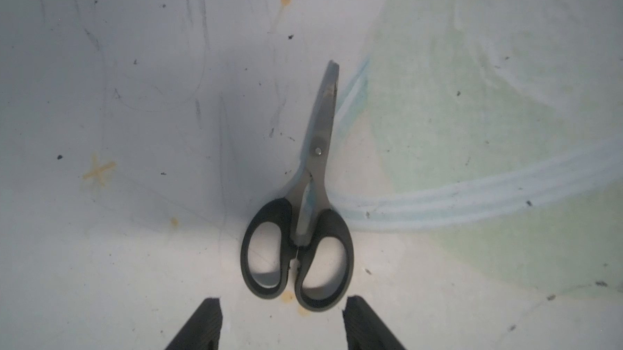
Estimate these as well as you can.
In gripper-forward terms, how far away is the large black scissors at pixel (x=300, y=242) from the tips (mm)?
about 33 mm
